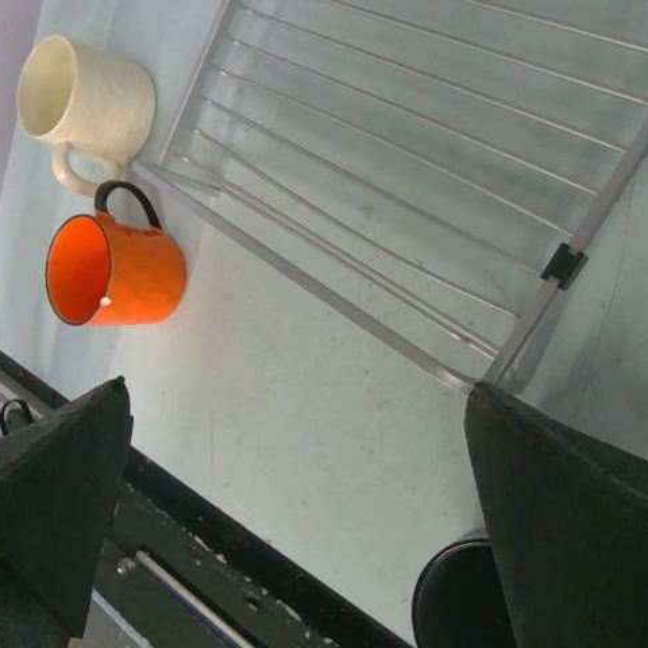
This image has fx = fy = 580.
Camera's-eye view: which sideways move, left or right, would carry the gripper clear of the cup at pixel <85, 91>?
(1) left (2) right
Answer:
(2)
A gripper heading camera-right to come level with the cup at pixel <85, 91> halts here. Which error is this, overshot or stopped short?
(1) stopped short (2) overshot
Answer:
(2)
